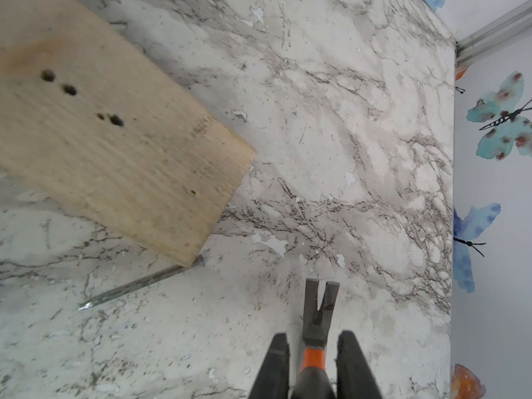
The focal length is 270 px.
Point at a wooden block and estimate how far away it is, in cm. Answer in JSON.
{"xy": [45, 95], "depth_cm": 11.6}
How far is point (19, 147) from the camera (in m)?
0.110
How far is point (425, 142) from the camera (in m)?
0.371
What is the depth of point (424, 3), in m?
0.417
